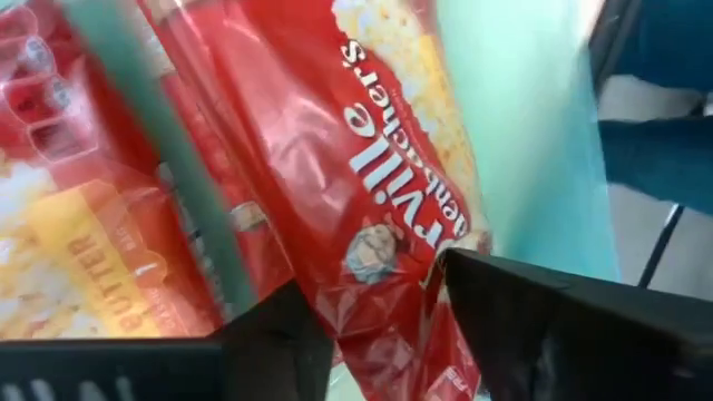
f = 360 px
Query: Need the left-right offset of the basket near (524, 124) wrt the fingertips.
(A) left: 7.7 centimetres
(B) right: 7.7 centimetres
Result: (B)
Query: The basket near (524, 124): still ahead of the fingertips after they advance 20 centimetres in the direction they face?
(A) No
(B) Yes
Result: (A)
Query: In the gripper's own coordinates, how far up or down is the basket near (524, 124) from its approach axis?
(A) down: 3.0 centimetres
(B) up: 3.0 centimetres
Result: (B)
